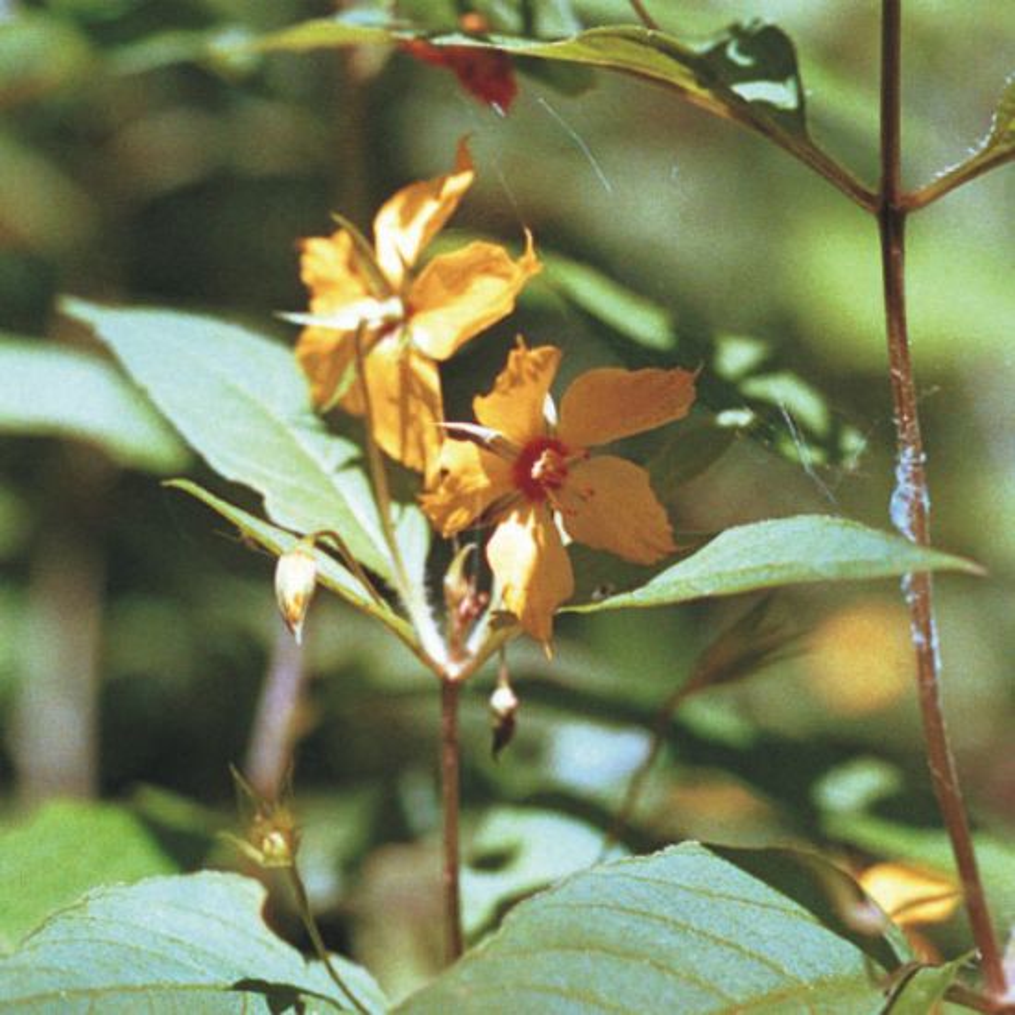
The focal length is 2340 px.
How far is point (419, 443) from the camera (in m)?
0.184
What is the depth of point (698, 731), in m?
0.251
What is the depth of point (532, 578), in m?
0.170
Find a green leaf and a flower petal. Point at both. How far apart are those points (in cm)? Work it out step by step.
Green leaf: at (781, 560), depth ≈ 15.3 cm
Flower petal: at (417, 216), depth ≈ 18.9 cm
Gap across the image ≈ 3.7 cm
Depth gap = 18.9 − 15.3 = 3.6 cm
Total distance = √(gap across the image² + depth gap²) = √(3.7² + 3.6²) = 5.2 cm
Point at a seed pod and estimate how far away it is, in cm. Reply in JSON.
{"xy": [296, 584], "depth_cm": 16.6}
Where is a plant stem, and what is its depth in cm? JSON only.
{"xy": [388, 530], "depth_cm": 18.5}
